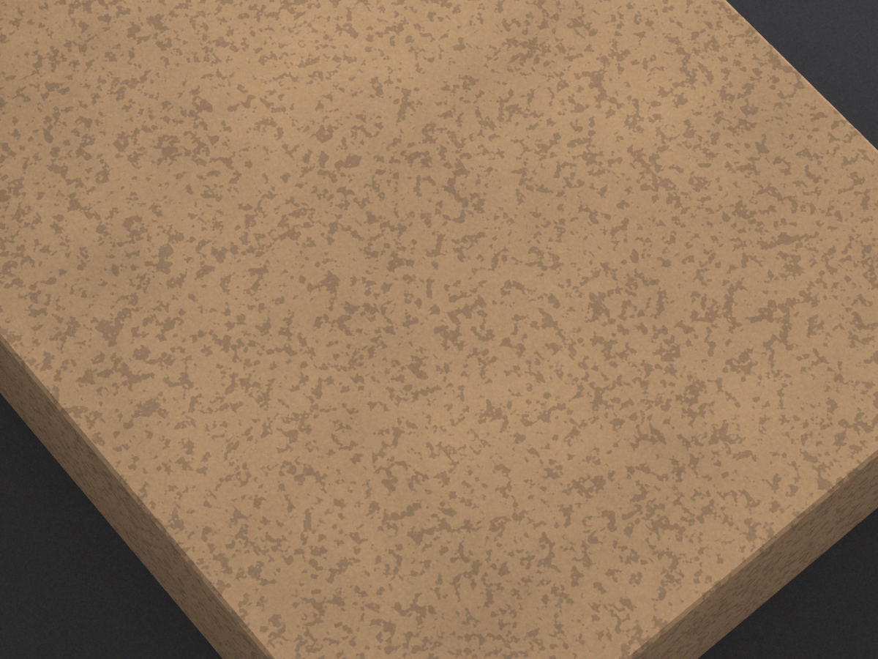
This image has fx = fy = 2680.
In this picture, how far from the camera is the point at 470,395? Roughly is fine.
53 cm
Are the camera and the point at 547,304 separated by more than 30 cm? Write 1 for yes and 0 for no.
1
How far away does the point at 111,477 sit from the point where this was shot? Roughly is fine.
53 cm
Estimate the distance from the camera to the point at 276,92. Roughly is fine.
56 cm
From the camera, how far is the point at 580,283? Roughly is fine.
54 cm
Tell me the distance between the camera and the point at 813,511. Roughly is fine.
53 cm
